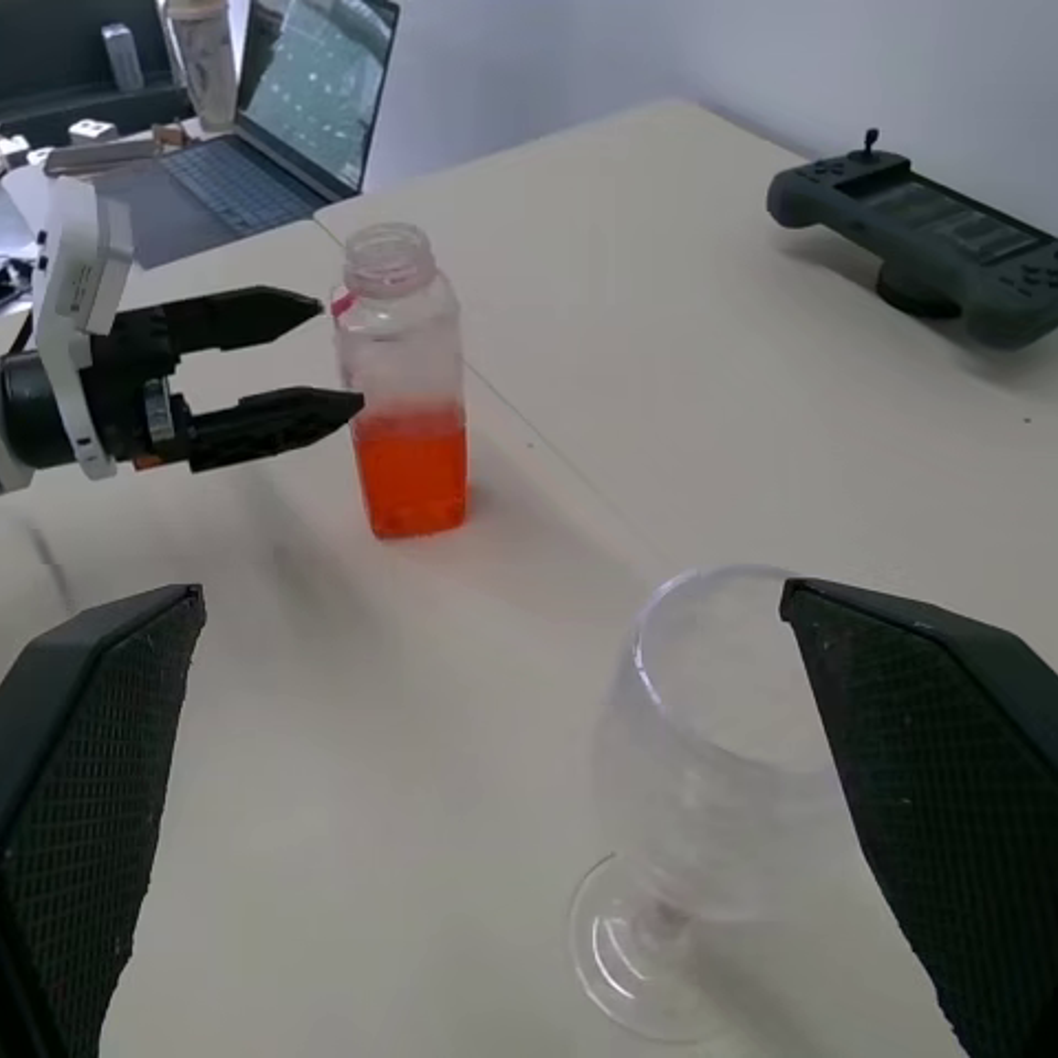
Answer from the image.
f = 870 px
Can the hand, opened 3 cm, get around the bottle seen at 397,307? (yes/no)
No.
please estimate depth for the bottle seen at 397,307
About 36.1 cm.
